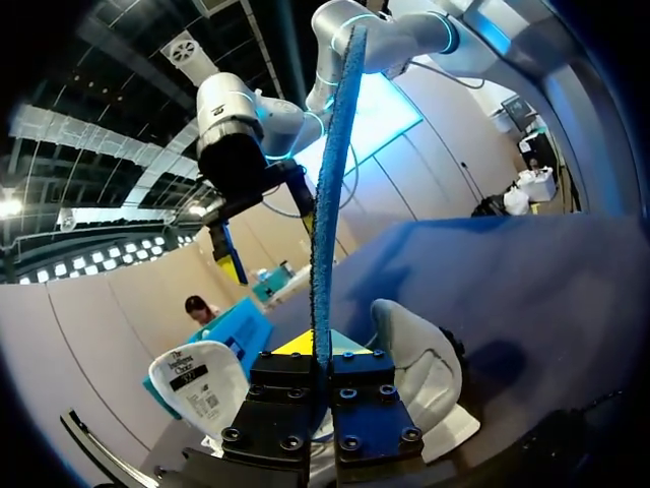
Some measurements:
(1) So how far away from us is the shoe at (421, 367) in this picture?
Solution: around 3.7 inches
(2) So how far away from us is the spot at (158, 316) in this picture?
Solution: around 64.8 inches
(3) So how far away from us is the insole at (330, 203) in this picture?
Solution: around 2.6 inches
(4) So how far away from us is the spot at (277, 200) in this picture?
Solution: around 85.8 inches
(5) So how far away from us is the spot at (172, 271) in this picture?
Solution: around 82.4 inches
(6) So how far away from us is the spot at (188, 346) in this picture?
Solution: around 5.0 inches
